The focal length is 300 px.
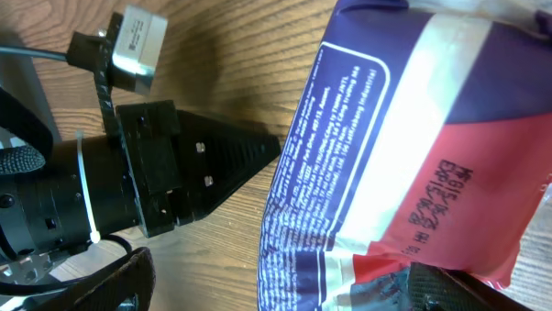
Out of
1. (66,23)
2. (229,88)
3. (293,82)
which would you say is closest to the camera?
(293,82)

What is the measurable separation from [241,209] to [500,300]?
23.5 centimetres

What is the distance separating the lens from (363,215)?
0.282ft

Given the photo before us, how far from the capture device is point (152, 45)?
6.69 inches

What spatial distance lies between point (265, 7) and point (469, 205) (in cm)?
17.7

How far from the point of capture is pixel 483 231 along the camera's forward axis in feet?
0.245

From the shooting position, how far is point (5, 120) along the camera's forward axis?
122mm

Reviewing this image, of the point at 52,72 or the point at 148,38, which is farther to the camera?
the point at 52,72

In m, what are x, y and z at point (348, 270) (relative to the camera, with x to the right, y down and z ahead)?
(0.022, 0.035, 0.091)

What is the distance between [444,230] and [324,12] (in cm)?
14.9

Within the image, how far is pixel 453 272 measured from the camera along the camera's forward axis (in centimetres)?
7.5

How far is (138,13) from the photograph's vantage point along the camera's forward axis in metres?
0.168

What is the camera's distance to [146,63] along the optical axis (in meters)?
0.169

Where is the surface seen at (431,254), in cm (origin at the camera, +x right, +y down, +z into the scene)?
(4.2, 2.7, 8.0)

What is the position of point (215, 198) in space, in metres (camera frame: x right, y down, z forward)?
(-0.037, 0.027, 0.184)

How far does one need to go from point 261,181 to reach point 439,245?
18.5 cm

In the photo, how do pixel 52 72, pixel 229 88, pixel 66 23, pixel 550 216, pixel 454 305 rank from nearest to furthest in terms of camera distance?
pixel 454 305, pixel 550 216, pixel 229 88, pixel 66 23, pixel 52 72

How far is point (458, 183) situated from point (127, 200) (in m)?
0.150

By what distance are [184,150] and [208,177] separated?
0.074 feet

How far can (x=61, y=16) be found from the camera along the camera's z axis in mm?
333

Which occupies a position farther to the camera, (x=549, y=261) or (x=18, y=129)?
(x=549, y=261)

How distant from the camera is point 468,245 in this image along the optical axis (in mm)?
76

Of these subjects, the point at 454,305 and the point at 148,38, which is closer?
the point at 454,305
